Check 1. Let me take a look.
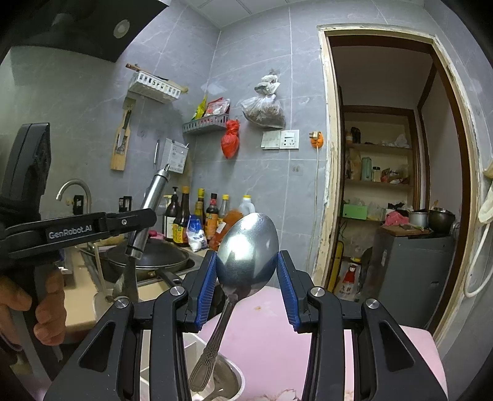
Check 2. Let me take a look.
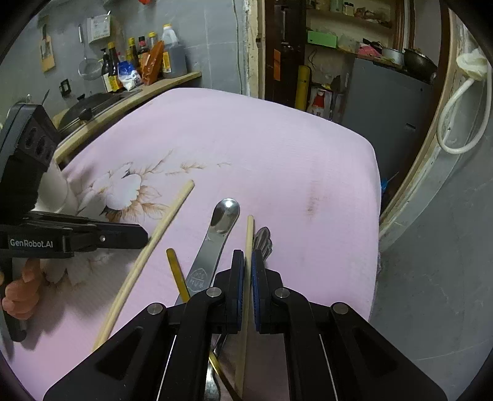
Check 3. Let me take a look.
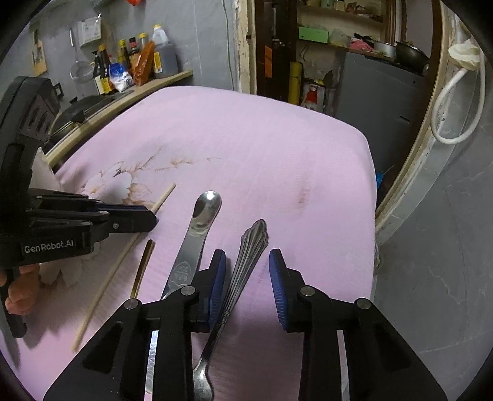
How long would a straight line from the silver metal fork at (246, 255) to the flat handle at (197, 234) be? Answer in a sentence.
A string stretched from the silver metal fork at (246, 255) to the flat handle at (197, 234) would measure 4.1 cm.

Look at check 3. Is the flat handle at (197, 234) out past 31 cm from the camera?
No

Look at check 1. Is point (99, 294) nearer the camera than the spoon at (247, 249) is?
No

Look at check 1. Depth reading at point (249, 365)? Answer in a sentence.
Point (249, 365) lies at roughly 20.8 cm from the camera.

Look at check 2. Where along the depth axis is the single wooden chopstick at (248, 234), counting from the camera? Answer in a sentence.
Judging by eye, the single wooden chopstick at (248, 234) is 14.1 cm from the camera.

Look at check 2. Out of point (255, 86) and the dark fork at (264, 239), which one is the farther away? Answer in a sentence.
Of the pair point (255, 86) and the dark fork at (264, 239), the one farther out is point (255, 86).

